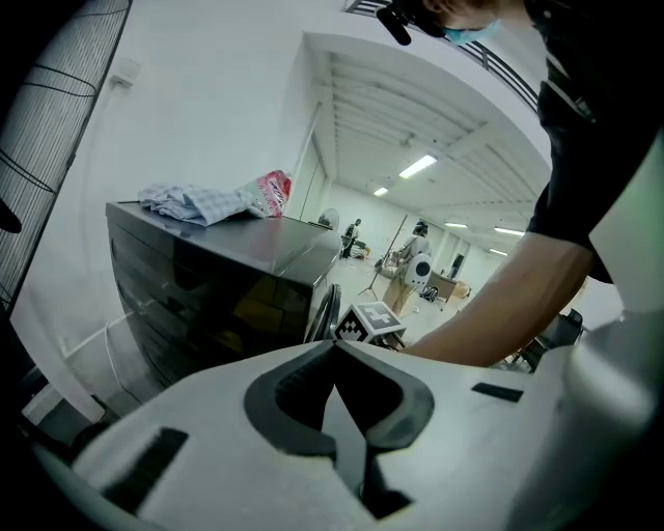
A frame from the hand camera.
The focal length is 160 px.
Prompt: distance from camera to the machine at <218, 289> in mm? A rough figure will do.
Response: Roughly 142 mm from the viewpoint.

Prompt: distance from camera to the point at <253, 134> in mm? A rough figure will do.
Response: Roughly 837 mm from the viewpoint.

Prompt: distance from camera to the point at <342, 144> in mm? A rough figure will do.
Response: Roughly 3034 mm from the viewpoint.

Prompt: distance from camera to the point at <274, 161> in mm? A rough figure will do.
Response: Roughly 1301 mm from the viewpoint.

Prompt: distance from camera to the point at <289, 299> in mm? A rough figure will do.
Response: Roughly 135 mm from the viewpoint.

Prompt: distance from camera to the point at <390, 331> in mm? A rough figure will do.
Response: Roughly 196 mm from the viewpoint.

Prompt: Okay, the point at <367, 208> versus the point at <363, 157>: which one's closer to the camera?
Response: It looks like the point at <363, 157> is nearer.

